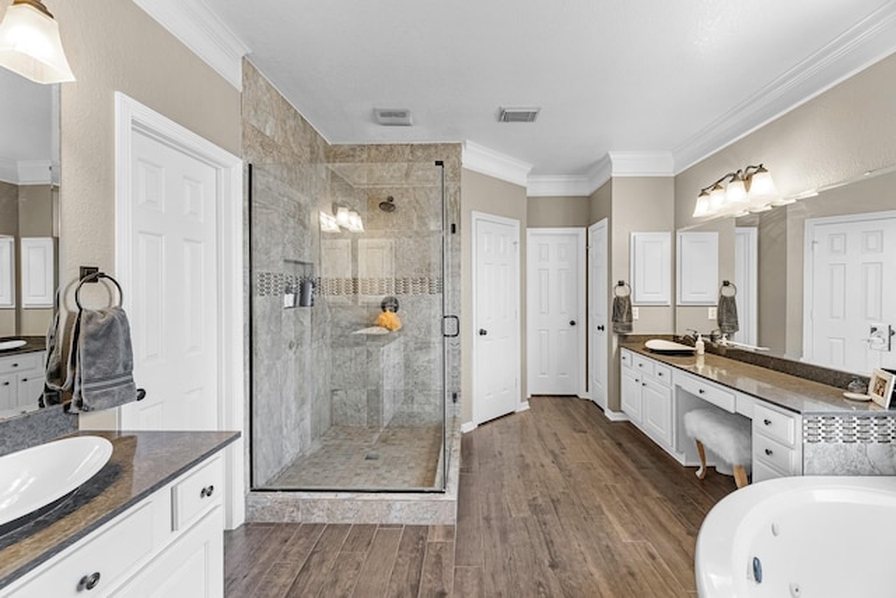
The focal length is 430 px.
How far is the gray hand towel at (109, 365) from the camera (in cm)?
147.9
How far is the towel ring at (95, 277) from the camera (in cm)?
153.8
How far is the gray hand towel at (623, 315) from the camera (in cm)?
425.8
